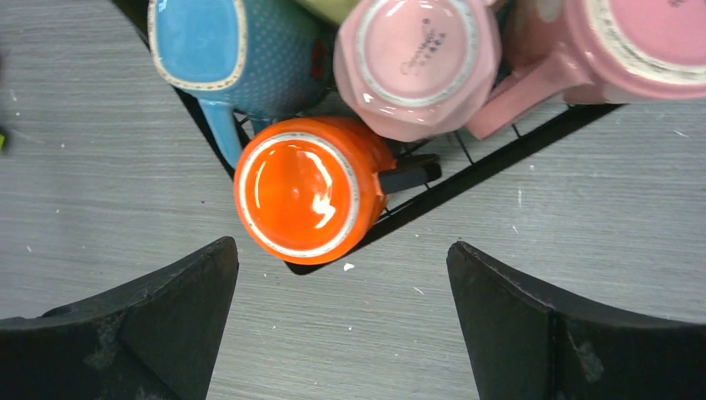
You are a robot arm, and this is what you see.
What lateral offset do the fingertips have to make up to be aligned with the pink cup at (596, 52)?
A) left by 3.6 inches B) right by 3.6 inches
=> B
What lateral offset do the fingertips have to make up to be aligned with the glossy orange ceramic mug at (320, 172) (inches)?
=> Left by 0.5 inches.
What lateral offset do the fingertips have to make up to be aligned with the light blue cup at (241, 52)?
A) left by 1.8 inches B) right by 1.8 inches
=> A
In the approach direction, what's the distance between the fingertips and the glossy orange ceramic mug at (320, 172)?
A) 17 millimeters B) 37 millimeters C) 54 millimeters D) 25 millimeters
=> C
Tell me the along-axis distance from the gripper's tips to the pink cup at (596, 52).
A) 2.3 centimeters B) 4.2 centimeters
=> B
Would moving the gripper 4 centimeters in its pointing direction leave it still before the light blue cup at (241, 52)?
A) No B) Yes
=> B
